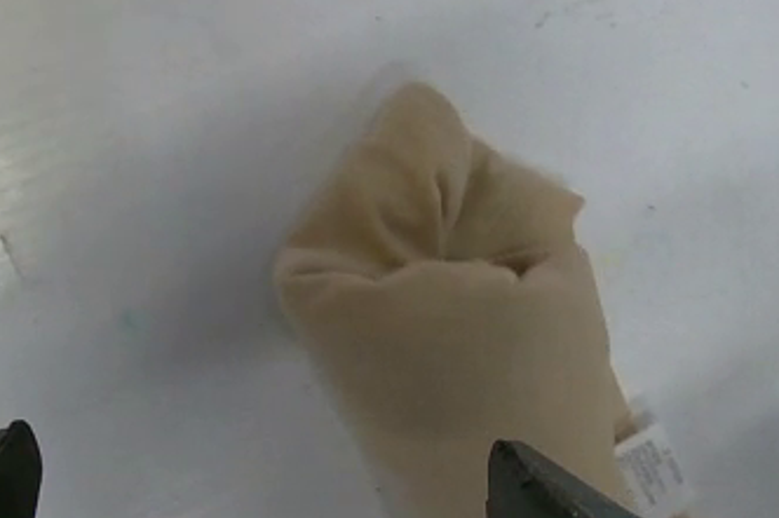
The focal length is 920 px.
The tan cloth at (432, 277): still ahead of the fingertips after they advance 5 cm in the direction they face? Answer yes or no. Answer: Yes.
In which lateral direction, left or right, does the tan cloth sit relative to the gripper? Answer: I'm going with right.
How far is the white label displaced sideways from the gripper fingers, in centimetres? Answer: Roughly 12 cm to the right for the white label.
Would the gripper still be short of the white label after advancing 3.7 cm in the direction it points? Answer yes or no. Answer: Yes.
